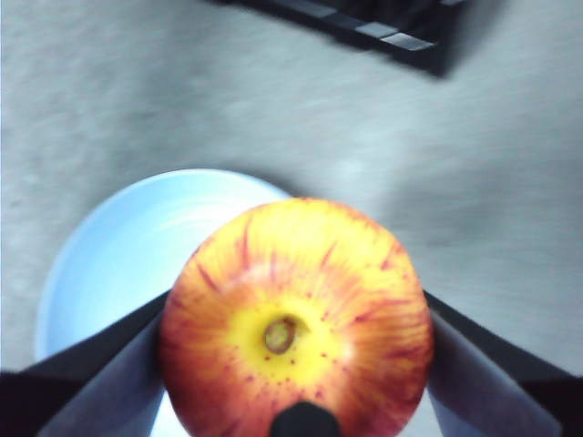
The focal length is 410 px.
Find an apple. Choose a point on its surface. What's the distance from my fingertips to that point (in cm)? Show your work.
Where the fingertips would meet: pixel (298, 296), depth ≈ 13.4 cm
Apple: pixel (298, 305), depth ≈ 9.1 cm
Ahead = object depth - fingertip depth = 9.1 - 13.4 = -4.3 cm
Right of the fingertips ≈ 0.0 cm
Down from the fingertips ≈ -0.6 cm
Total distance = √(ahead² + right² + down²) = √((-4.3)² + 0.0² + (-0.6)²) = 4.3 cm
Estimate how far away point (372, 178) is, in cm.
26.8
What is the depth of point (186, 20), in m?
0.313
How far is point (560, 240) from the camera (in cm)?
24.1
